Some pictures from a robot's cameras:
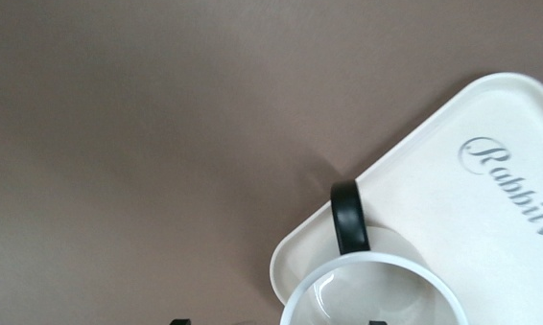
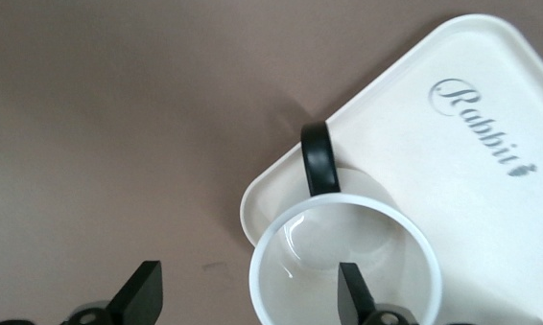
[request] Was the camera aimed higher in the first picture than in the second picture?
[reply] Yes.
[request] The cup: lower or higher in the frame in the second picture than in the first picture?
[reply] Higher.
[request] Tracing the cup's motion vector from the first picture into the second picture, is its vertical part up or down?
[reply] Up.
